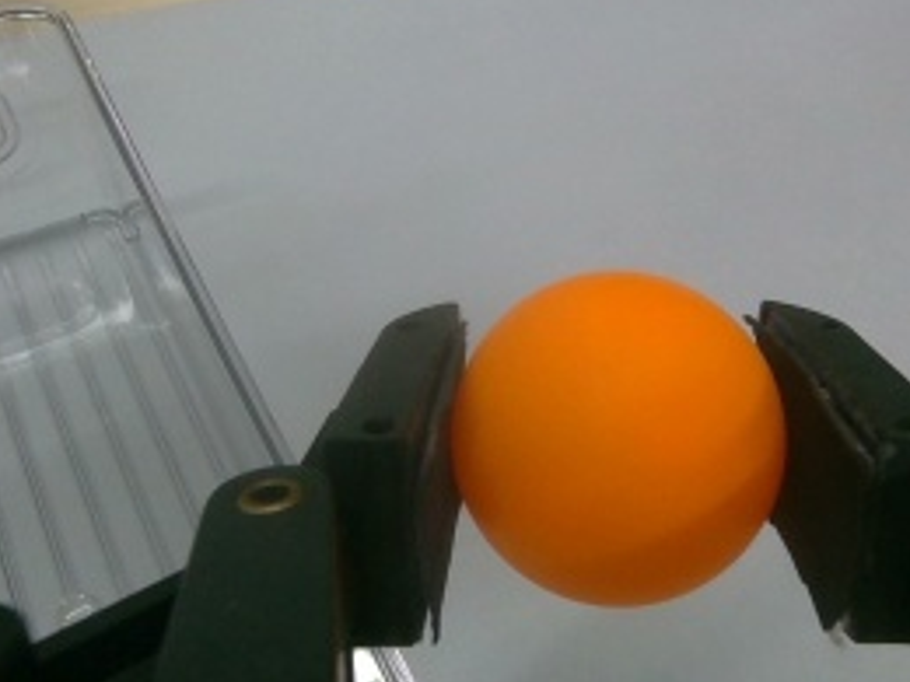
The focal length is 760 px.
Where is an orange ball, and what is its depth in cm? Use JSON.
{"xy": [621, 445], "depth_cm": 6.7}
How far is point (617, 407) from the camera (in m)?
0.068
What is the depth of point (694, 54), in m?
0.360
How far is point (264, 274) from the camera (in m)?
0.245
